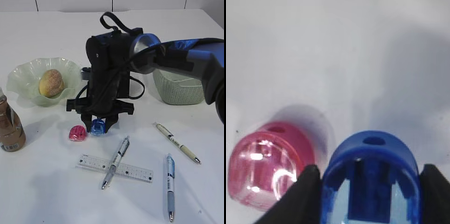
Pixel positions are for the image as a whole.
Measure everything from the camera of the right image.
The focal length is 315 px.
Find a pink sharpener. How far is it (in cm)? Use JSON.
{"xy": [270, 170], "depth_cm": 14.2}
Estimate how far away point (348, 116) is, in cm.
14.9
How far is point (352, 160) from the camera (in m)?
0.10
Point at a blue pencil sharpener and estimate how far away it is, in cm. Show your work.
Position in the image: (371, 190)
Endpoints: (322, 186), (420, 190)
Size in pixels = √((420 - 322)² + (190 - 186)²) = 98 px
True size ≈ 3.2 cm
Depth = focal length × true size / size in pixels = 315 × 3.2 / 98 = 10.3 cm
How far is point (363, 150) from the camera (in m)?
0.10
